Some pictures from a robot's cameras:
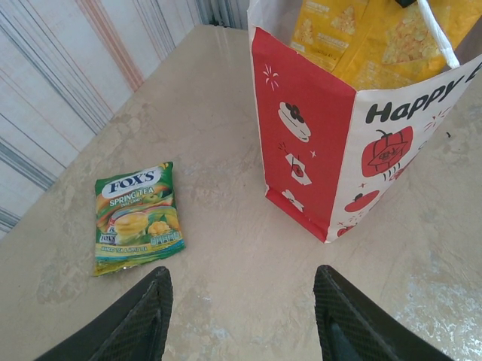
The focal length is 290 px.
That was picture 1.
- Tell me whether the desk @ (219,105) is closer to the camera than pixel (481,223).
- No.
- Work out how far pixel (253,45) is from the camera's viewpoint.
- 23.9 cm.
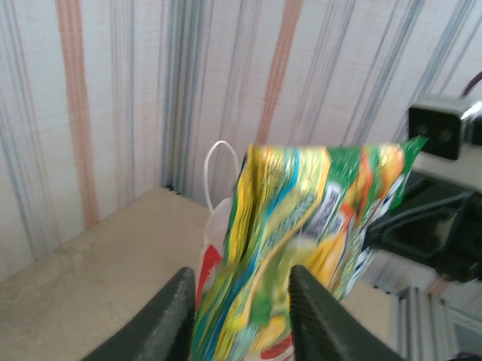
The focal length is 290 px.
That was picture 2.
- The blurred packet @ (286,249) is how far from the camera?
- 12.8 cm.
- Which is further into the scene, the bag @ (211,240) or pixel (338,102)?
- Pixel (338,102).
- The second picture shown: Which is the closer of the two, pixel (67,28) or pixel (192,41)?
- Pixel (67,28).
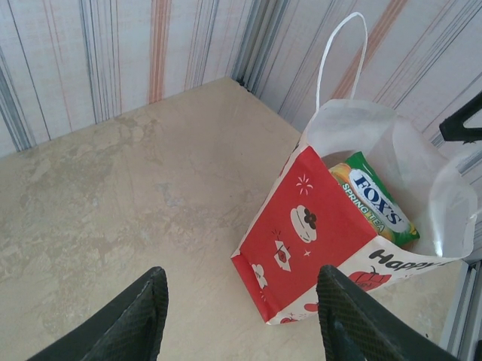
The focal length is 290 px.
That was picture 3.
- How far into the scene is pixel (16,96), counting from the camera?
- 42.6 cm.
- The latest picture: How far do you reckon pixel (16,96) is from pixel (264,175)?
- 43.6 cm.
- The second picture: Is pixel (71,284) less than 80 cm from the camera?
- Yes.
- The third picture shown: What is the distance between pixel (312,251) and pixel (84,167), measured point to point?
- 40.4 cm.
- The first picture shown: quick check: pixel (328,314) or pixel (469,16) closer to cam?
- Pixel (328,314).
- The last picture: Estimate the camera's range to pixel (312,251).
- 30.4 cm.
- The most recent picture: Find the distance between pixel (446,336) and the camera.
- 49.1 cm.
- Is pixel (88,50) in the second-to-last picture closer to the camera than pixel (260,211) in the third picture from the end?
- No.
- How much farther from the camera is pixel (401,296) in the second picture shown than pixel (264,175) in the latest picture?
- 11.8 cm.
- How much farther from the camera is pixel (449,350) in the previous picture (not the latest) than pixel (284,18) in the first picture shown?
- 33.7 cm.
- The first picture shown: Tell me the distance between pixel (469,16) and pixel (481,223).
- 29.0 cm.
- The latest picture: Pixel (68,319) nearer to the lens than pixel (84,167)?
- Yes.
